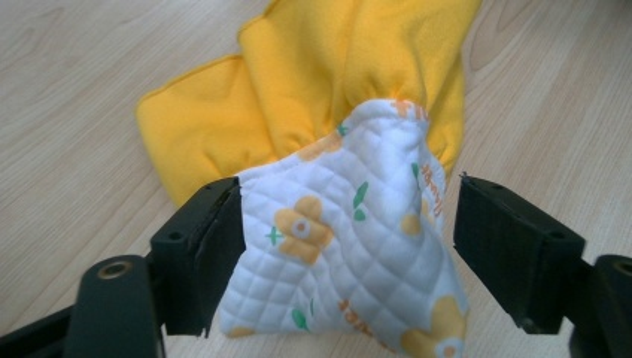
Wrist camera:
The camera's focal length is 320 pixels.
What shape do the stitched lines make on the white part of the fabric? The stitched lines form a grid of small diamonds.
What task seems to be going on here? The gripper seems to be positioned to pick up or handle the fabric item on the table.
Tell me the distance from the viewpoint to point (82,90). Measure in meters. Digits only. 0.214
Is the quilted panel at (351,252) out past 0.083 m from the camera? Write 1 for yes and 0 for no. 1
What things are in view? Yellow and white quilted fabric item, black gripper jaws, wooden surface
